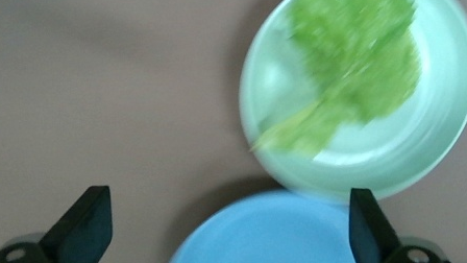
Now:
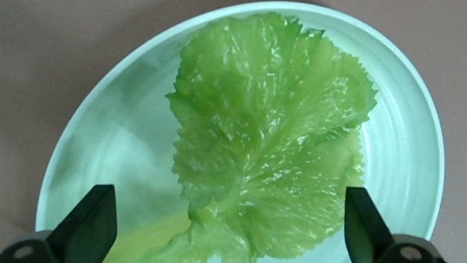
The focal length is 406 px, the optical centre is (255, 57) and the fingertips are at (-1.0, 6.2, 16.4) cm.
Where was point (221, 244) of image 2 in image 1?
[342, 114]
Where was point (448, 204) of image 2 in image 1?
out of view
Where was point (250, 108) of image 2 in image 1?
[335, 33]
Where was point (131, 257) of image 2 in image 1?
[293, 128]
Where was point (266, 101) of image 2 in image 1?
[343, 27]
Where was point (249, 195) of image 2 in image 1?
[349, 84]
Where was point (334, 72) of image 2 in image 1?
out of view
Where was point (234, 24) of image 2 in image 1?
out of view
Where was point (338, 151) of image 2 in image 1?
[398, 46]
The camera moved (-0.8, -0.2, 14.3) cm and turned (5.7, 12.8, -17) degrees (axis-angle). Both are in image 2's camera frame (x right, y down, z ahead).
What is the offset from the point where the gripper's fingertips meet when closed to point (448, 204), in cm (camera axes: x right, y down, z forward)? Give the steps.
Match in image 1: out of view, so can't triangulate
Depth by eye ≈ 25.9 cm
Right of the camera ≈ 12.5 cm
Down from the camera ≈ 9.4 cm
Offset = (right, down, depth) - fingertips = (12.5, 9.4, 25.9) - (-1.0, 6.2, 16.4) = (13.5, 3.2, 9.5) cm
Between the fingers? no
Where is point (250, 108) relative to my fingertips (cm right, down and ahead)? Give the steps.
Match in image 1: (335, 33)
Lens distortion: small, but the shift is too small to rely on once the turn is undone
Depth by eye ≈ 15.6 cm
Right of the camera = (x - centre x) * depth / focal length = (250 - 255) * 15.6 / 406 = -0.2 cm
Down from the camera = (y - centre y) * depth / focal length = (108 - 57) * 15.6 / 406 = 2.0 cm
Offset = (right, down, depth) - fingertips = (-0.2, 2.0, 15.6) - (-1.0, 6.2, 16.4) = (0.8, -4.2, -0.8) cm
Between the fingers? no
